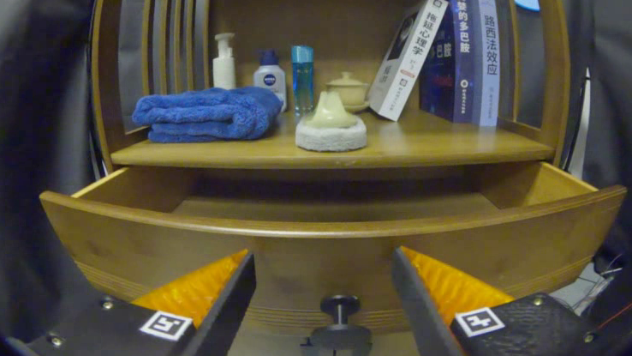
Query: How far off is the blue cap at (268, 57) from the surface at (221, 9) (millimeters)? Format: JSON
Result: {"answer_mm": 203}
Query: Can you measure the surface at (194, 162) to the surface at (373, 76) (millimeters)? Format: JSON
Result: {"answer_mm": 450}
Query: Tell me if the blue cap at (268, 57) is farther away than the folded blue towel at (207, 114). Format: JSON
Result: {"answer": true}
